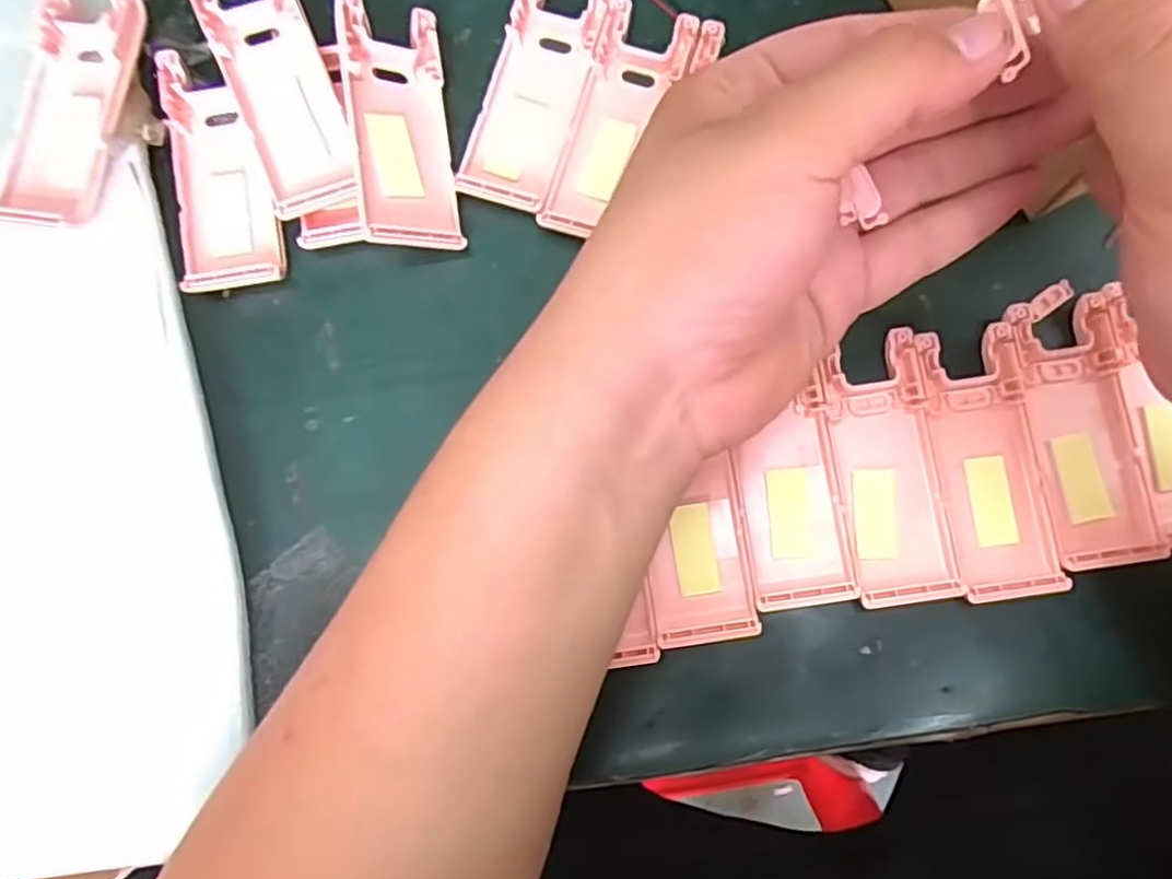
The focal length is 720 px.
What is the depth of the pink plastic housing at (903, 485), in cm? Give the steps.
Edges: (892, 331), (945, 599)
Real size ≈ 10.5 cm
Size in pixels = √((945 - 892)² + (599 - 331)²) = 273 px
Distance from the camera = focal length × real size / size in pixels = 720 × 10.5 / 273 = 27.7 cm
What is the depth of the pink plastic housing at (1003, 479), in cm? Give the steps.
Edges: (933, 333), (998, 601)
Real size ≈ 10.6 cm
Size in pixels = √((998 - 933)² + (601 - 333)²) = 276 px
Distance from the camera = focal length × real size / size in pixels = 720 × 10.6 / 276 = 27.7 cm
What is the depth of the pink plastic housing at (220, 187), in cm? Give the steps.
Edges: (171, 49), (199, 294)
Real size ≈ 10.0 cm
Size in pixels = √((199 - 171)² + (294 - 49)²) = 247 px
Distance from the camera = focal length × real size / size in pixels = 720 × 10.0 / 247 = 29.1 cm
